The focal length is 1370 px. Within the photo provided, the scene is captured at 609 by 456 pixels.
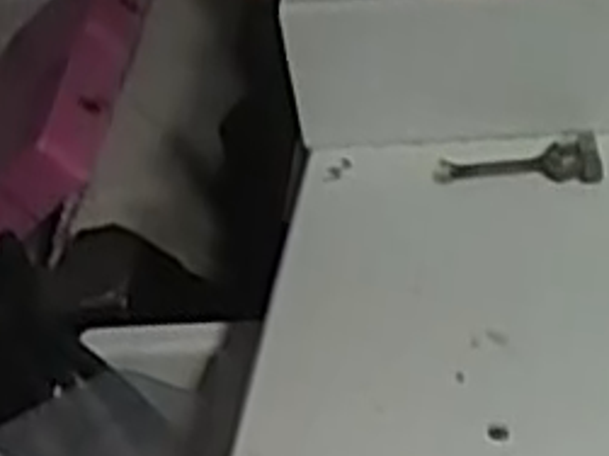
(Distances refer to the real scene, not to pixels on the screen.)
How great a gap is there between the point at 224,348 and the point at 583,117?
0.123 m

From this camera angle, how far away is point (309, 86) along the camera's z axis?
392 mm

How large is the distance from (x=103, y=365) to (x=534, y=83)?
14.6 centimetres

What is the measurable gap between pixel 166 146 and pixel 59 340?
0.599 feet

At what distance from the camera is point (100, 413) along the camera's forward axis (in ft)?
1.298

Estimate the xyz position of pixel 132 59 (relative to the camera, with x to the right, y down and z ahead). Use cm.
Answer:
(-7.4, -7.4, 63.9)

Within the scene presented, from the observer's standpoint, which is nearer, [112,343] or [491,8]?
[491,8]

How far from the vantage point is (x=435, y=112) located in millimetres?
394

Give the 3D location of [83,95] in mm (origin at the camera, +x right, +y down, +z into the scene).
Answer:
(-88, -53, 589)

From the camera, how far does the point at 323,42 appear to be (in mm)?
382

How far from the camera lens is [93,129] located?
575 mm

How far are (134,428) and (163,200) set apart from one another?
17.3 cm

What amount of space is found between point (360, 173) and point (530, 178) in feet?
0.164

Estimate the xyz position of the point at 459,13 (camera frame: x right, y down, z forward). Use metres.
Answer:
(0.042, -0.057, 0.372)

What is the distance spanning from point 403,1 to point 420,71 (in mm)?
20

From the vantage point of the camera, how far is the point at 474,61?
14.99 inches

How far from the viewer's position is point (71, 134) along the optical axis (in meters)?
0.562

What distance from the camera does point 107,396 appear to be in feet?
1.305

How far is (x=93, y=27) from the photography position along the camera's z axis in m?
0.654
